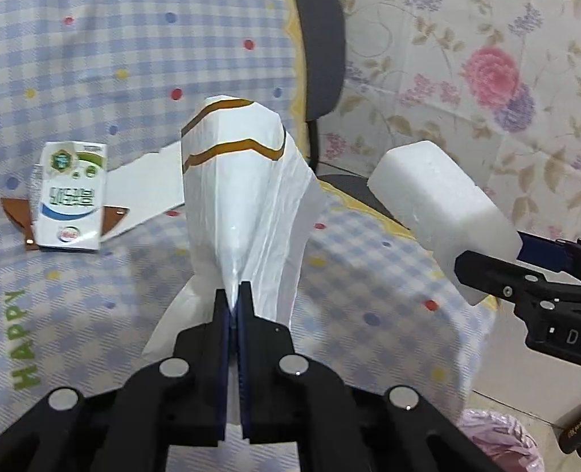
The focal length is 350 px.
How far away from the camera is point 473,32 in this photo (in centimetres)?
48.3

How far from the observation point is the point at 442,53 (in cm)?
53.0

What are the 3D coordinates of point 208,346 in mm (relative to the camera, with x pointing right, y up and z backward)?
(-21, -29, -88)

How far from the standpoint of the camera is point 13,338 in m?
0.199

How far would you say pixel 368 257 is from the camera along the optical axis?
386 mm

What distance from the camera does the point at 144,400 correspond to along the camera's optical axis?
6.3 centimetres

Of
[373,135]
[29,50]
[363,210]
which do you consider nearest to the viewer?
[29,50]

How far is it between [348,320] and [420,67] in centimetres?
49.9

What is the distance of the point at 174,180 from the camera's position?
1.329ft

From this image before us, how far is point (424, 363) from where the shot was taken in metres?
0.270

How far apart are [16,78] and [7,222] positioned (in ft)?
0.534

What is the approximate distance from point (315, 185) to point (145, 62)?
0.292 metres

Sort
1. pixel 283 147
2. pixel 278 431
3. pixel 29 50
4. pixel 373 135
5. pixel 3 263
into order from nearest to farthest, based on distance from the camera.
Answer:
pixel 278 431 < pixel 283 147 < pixel 29 50 < pixel 3 263 < pixel 373 135

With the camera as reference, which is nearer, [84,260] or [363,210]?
[84,260]

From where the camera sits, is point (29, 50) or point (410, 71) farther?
point (410, 71)

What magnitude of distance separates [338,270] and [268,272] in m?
0.224

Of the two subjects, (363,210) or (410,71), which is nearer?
(363,210)

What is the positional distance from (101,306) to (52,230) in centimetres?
10.3

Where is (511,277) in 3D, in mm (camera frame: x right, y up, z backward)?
(113, -22, -151)

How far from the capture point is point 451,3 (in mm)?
474

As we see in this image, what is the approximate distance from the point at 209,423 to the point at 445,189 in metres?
0.192

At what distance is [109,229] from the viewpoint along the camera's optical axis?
1.138 feet

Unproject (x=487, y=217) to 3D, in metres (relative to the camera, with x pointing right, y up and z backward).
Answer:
(0.128, 0.010, -0.200)
